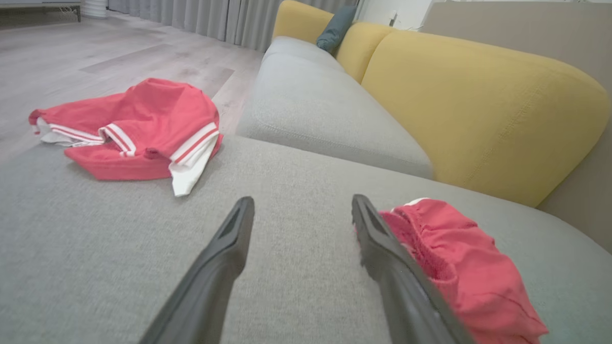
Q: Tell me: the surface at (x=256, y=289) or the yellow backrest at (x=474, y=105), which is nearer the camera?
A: The surface at (x=256, y=289)
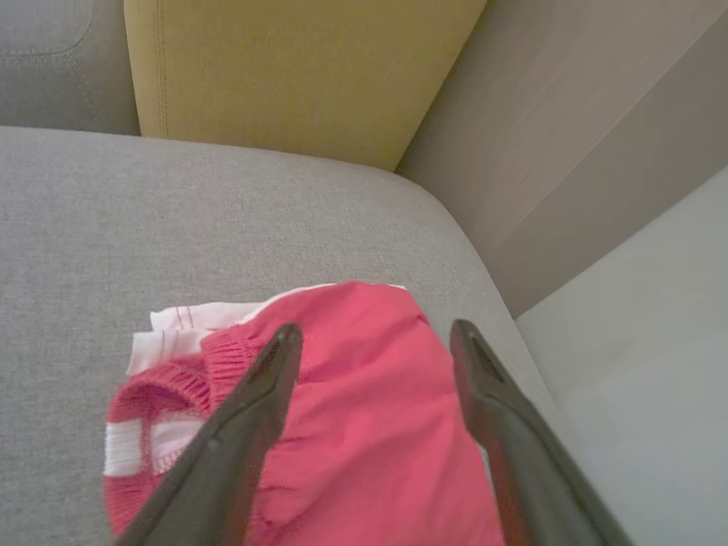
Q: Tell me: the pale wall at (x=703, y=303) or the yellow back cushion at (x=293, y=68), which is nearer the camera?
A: The yellow back cushion
